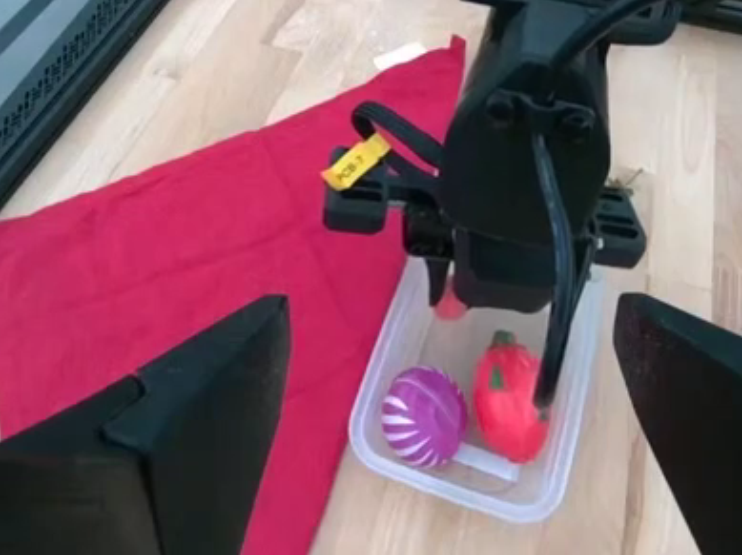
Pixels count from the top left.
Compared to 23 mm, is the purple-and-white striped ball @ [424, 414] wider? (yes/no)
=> Yes
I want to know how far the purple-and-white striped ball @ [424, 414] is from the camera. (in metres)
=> 0.348 m
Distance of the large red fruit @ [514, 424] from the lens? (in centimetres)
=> 34.7 cm
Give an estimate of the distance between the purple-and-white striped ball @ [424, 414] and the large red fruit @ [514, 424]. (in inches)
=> 2.0 in
